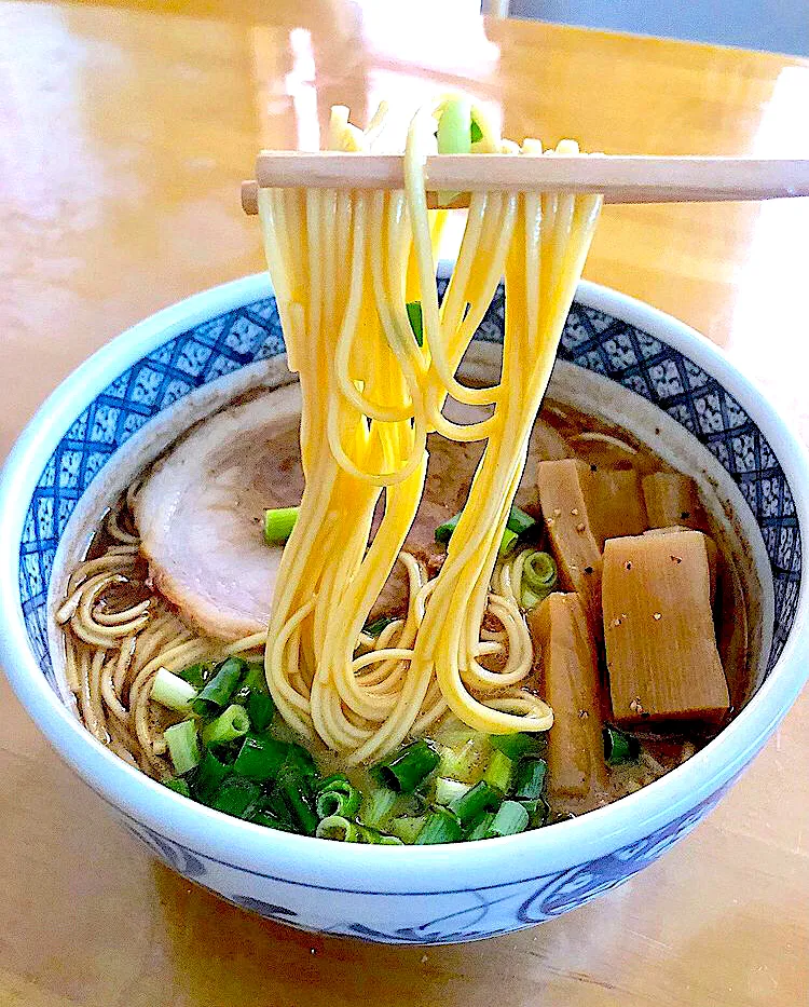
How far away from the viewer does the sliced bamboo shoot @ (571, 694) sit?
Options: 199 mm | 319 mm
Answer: 319 mm
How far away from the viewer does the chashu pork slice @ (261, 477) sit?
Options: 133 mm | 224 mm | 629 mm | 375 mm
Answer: 375 mm
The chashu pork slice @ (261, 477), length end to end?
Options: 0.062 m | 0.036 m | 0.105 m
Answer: 0.105 m
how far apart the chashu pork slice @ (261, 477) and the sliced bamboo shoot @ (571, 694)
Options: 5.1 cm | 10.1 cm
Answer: 10.1 cm
